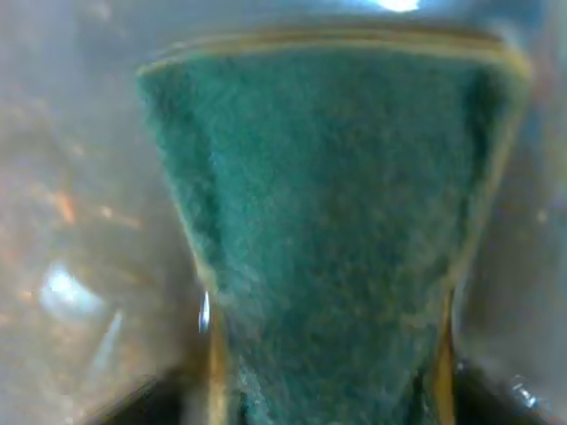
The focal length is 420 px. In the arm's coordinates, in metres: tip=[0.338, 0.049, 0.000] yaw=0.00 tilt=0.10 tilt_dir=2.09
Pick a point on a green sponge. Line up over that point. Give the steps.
Green sponge: at (336, 222)
Spot straight below the gripper: (317, 387)
Offset right in the image ≈ 0.004 m
Offset up in the image ≈ 0.042 m
Image right, in the arm's axes = (cos(yaw), sin(yaw)) = (cos(0.00), sin(0.00)) = (1.000, 0.000)
Image up, in the arm's axes = (-sin(yaw), cos(yaw)) = (0.000, 1.000)
Move = offset right · image right + offset up · image up = 0.004 · (1.000, 0.000) + 0.042 · (0.000, 1.000) = (0.004, 0.042) m
New position = tip + move = (0.338, 0.049) + (0.004, 0.042) = (0.342, 0.091) m
Length of the move = √(0.004² + 0.042²) = 0.042 m
Lined up already (within 0.02 m)? 0.042 ≥ 0.02, so no
